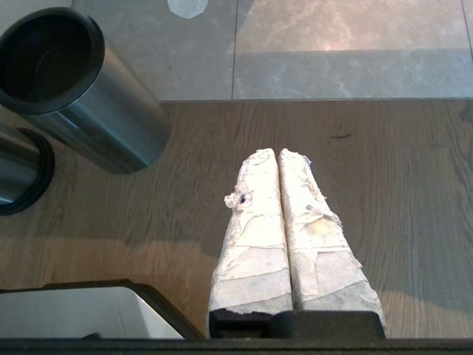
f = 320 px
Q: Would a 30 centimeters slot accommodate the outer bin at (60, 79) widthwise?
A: yep
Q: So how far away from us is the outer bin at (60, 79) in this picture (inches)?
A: around 24.9 inches
